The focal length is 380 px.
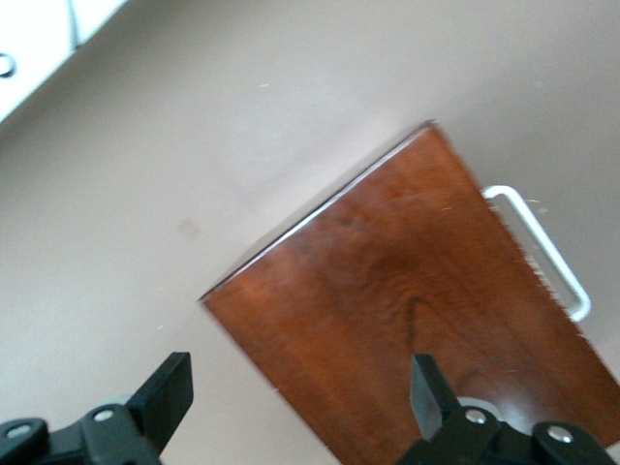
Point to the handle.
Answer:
(542, 252)

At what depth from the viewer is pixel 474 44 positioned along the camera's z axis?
471 mm

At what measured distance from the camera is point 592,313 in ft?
1.741

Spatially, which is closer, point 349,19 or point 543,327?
point 543,327

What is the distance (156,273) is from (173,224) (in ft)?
0.275

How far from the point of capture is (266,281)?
1.096 feet

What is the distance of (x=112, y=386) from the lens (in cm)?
61.7

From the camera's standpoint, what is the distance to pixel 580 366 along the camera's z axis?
0.330 meters

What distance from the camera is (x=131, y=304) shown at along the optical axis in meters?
0.583

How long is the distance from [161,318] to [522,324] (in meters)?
0.496

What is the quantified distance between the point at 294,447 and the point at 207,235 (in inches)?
14.82

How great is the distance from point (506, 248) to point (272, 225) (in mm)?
316

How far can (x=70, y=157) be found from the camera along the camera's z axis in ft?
1.773

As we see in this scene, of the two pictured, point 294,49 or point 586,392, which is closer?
point 586,392

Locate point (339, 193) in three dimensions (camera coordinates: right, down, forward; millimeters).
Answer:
(22, -36, 315)

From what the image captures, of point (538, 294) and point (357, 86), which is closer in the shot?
point (538, 294)

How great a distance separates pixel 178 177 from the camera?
53.5cm

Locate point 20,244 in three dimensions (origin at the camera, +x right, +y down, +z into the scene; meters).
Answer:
(-0.452, 0.012, 0.576)
